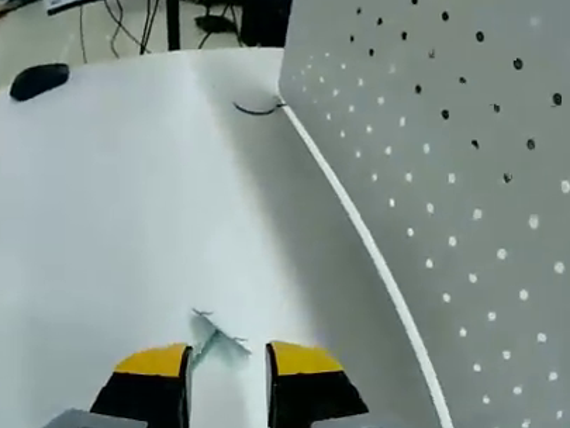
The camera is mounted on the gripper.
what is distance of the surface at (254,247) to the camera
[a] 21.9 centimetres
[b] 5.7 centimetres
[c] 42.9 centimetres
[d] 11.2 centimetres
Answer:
[a] 21.9 centimetres
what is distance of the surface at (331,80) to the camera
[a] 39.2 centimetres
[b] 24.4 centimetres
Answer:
[b] 24.4 centimetres
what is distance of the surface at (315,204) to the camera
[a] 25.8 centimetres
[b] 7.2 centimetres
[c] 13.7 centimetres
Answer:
[a] 25.8 centimetres
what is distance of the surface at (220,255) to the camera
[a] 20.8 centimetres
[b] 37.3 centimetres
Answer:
[a] 20.8 centimetres
